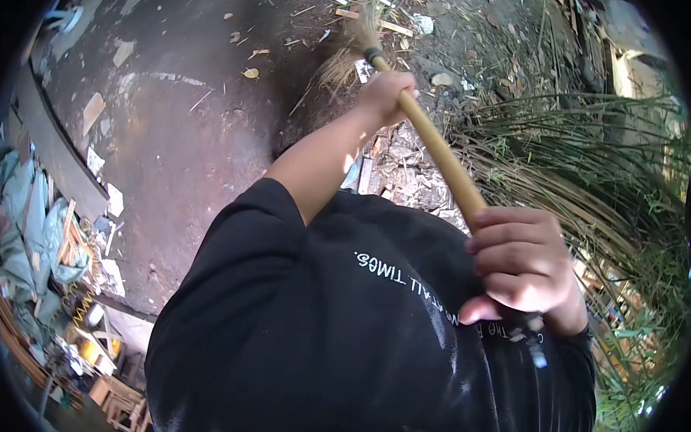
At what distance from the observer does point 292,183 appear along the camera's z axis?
1.021ft

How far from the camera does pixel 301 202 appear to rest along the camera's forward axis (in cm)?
31.4

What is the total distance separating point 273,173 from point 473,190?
24.8 centimetres

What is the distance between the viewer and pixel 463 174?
0.763 ft

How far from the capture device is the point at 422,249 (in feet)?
0.850

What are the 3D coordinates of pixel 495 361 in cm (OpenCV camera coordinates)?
(12.5, 11.7, 13.8)

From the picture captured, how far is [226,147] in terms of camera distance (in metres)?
1.131

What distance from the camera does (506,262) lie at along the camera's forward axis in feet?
0.477

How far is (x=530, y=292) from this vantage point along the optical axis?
121 mm

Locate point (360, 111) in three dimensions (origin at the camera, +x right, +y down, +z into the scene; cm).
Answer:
(2.7, -17.8, 37.3)

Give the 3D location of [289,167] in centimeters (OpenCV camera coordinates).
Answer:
(-7.6, -6.7, 31.4)

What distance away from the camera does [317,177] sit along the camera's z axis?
0.327 metres

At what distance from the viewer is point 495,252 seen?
156 millimetres
